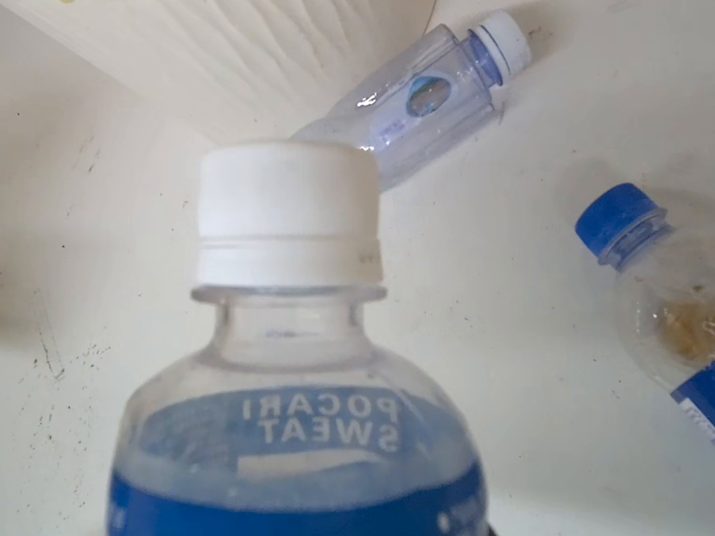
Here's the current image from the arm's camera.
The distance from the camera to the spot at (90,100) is 48 cm.
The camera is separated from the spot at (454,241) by 30 cm.
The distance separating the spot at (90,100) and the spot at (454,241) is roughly 38 cm.
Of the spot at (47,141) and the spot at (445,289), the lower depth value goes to the spot at (445,289).
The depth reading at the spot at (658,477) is 24 cm.
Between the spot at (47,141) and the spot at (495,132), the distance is 42 cm.
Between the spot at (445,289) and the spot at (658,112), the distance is 13 cm.
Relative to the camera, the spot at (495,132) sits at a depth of 31 cm.
